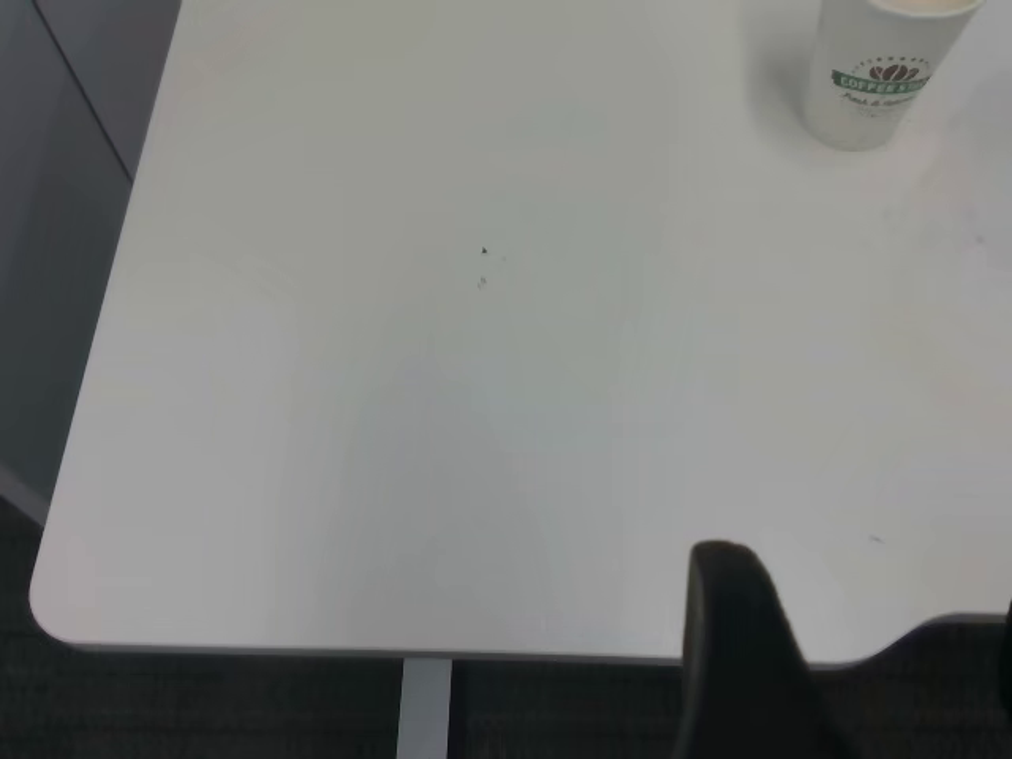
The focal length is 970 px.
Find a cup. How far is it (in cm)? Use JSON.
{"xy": [879, 48], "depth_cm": 52.0}
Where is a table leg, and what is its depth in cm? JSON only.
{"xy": [422, 728], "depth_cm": 115.4}
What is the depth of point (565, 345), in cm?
54.2
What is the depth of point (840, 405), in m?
0.524
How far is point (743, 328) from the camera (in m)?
0.546
